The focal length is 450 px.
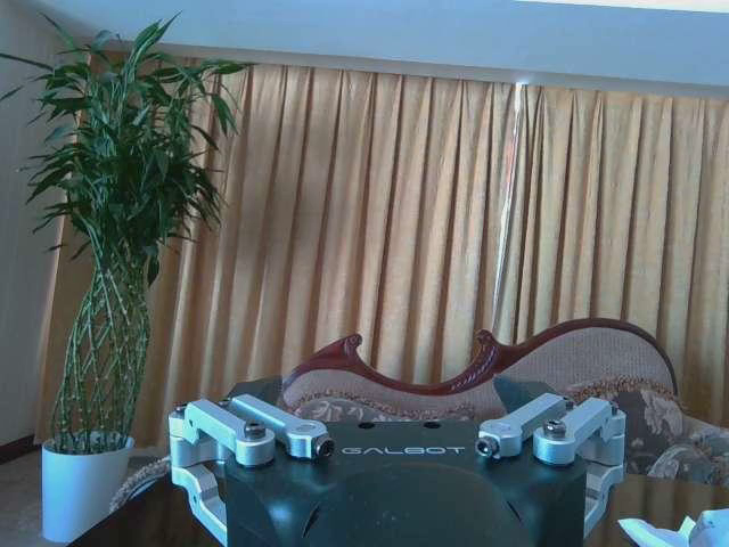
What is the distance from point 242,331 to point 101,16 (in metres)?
1.72

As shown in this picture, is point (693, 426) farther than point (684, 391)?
No

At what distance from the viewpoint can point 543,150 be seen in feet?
8.29

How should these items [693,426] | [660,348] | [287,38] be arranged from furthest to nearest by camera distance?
[287,38]
[660,348]
[693,426]

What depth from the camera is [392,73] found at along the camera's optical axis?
2.57 metres

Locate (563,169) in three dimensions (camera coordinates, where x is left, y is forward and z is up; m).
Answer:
(-1.110, 2.514, 0.619)

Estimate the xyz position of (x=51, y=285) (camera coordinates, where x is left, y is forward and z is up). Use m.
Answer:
(1.808, 2.564, -0.036)

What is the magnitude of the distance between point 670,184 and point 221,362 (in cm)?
270.4

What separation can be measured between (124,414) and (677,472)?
6.620ft

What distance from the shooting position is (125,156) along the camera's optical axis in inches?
70.38

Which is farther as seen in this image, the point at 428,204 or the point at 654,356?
the point at 428,204

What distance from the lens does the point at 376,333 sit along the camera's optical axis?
2.50 m

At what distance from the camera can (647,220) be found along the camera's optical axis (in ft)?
8.10

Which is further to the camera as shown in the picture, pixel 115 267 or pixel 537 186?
pixel 537 186

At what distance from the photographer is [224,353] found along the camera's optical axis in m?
2.54

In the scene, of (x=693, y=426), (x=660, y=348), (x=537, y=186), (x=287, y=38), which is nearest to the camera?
(x=693, y=426)

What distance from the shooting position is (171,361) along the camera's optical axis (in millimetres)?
2507

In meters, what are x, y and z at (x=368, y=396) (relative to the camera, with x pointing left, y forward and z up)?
(-0.010, 1.826, -0.475)

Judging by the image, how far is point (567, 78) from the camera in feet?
7.98

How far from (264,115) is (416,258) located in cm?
120.4

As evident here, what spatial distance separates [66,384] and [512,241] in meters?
2.21

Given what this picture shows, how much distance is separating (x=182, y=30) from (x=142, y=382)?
1.86 meters

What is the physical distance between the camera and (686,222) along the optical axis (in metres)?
2.45
